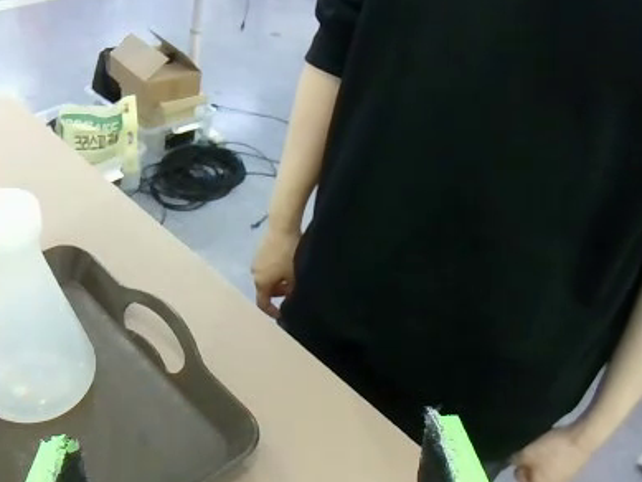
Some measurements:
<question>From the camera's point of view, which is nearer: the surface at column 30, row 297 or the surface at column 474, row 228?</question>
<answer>surface at column 30, row 297</answer>
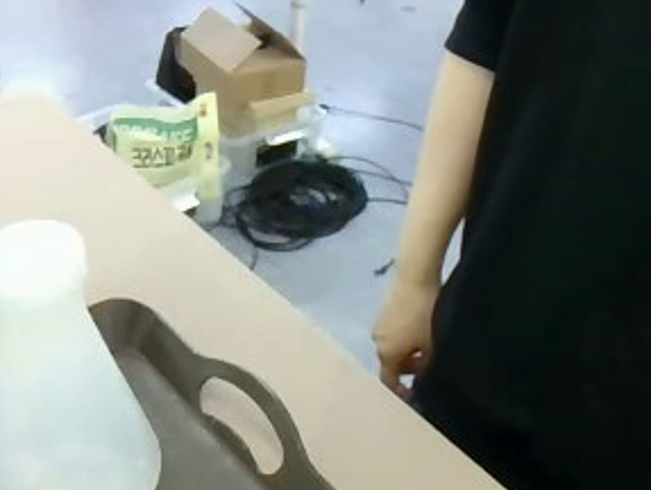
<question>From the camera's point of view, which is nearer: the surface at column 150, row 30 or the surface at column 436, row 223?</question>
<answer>surface at column 436, row 223</answer>
